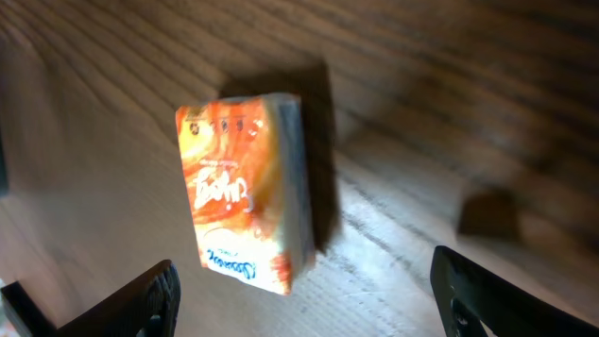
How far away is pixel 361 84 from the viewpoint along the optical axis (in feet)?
0.339

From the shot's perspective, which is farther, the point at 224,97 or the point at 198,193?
the point at 224,97

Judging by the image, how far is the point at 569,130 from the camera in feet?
0.258

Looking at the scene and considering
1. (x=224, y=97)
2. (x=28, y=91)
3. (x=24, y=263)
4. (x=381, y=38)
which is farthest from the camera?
(x=24, y=263)

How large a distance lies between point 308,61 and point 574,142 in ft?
0.266

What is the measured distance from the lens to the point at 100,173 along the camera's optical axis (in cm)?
21.8

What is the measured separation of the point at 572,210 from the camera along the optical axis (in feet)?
0.272

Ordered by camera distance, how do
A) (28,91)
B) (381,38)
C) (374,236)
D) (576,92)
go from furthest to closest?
(28,91) > (374,236) > (381,38) > (576,92)

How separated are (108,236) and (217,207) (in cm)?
18.2

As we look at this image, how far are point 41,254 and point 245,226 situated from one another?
379 millimetres

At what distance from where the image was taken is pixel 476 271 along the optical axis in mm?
76

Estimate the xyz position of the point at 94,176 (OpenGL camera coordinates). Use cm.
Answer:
(-15.4, -0.6, -22.6)

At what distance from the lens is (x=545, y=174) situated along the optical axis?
84mm

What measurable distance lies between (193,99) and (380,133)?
0.092m

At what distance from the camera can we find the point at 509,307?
61 mm

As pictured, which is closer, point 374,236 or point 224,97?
point 374,236

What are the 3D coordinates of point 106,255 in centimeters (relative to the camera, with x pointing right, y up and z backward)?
(-16.2, -7.3, -25.3)

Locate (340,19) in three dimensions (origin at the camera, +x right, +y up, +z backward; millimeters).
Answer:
(14, 49, -101)

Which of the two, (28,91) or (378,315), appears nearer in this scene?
(378,315)

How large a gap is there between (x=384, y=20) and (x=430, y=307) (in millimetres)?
101

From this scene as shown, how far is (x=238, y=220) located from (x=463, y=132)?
0.077m

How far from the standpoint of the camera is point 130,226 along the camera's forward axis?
0.708 feet

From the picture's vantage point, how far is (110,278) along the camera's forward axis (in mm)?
261
